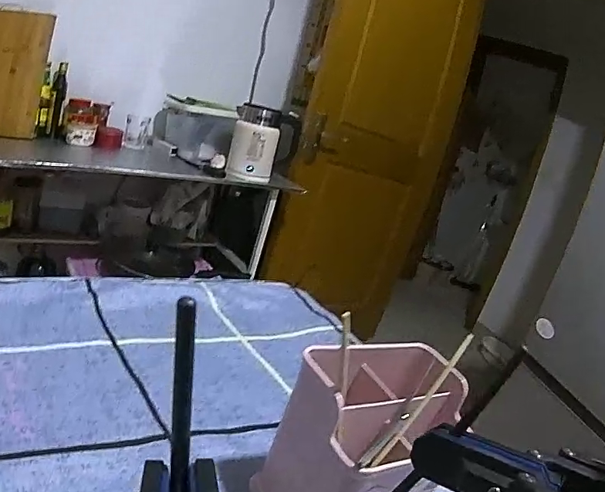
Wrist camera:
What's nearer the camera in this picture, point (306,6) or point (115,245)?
point (115,245)
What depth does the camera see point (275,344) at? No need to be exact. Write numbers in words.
sixty centimetres
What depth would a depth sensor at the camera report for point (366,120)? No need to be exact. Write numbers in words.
one hundred seventy-eight centimetres
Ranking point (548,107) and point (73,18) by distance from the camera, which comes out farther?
point (548,107)
